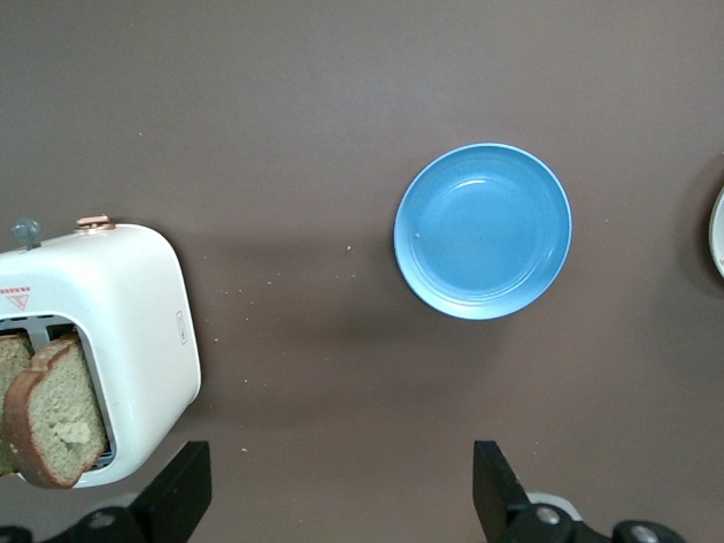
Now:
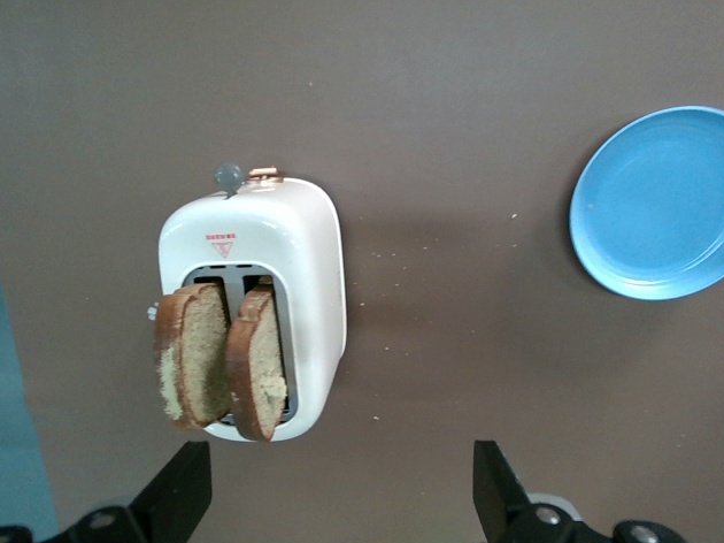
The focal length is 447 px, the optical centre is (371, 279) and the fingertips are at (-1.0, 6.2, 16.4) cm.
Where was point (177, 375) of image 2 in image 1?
out of view
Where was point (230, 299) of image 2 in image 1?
[36, 349]
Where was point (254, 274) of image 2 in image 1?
[58, 323]
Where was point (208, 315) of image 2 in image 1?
[4, 367]
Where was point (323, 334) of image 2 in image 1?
[138, 375]
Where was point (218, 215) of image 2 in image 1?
[10, 270]
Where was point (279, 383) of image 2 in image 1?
[81, 429]
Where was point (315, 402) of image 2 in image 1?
[136, 443]
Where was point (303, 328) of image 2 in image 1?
[111, 372]
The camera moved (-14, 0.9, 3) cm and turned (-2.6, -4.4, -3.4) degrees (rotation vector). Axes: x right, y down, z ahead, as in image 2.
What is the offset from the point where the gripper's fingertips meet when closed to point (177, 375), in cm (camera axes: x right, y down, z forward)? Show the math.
In image 1: out of view, so can't triangulate
Estimated depth ≈ 29.3 cm
Right of the camera = (x − centre x) × depth / focal length = (177 − 371) × 29.3 / 447 = -12.7 cm
Down from the camera = (y − centre y) × depth / focal length = (375 − 279) × 29.3 / 447 = 6.3 cm
From the fingertips = (right, down, depth) − fingertips = (-12.7, 6.3, 29.3) − (-1.0, 6.2, 16.4) = (-11.7, 0.1, 12.9) cm
Would the fingertips close on that exact spot? no
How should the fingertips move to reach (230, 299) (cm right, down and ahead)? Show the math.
In image 1: (36, 349)
Lens distortion: small
With the camera's turn undone = (36, 349) rotated by (2.6, 4.4, 3.4) degrees = (86, 307)
Shift in x = 86 − 230 = -144 px
Pixels from centre = 86 − 371 = -285 px
Depth = (focal length × move right − pixels from centre × move ahead) / shift = (447 × (-14) − (-285) × 3) / (-144) = (-6258 − (-855)) / (-144) = -5403 / (-144) = 37.5 cm
Right of the camera = (x − centre x) × depth / focal length = (230 − 371) × 37.5 / 447 = -11.8 cm
Down from the camera = (y − centre y) × depth / focal length = (299 − 279) × 37.5 / 447 = 1.7 cm
From the fingertips = (right, down, depth) − fingertips = (-11.8, 1.7, 37.5) − (-1.0, 6.2, 16.4) = (-10.8, -4.5, 21.1) cm
Would the fingertips close on that exact spot? no
